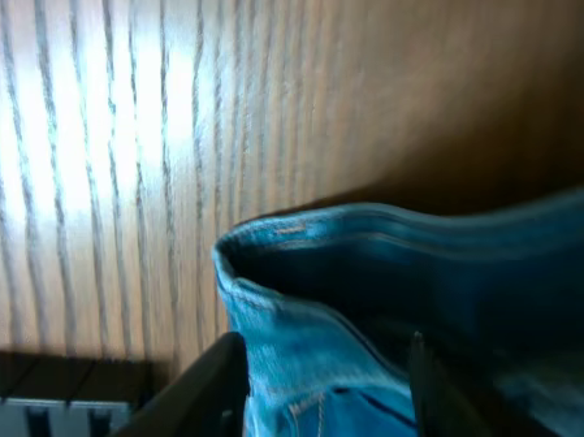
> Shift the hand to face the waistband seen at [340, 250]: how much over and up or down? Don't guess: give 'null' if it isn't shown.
You point straight at the waistband seen at [340, 250] after moving 0.4 centimetres to the right and 0.4 centimetres up.
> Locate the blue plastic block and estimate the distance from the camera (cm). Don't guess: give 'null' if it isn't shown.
null
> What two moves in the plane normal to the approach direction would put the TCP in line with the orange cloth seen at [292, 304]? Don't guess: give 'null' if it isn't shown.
null
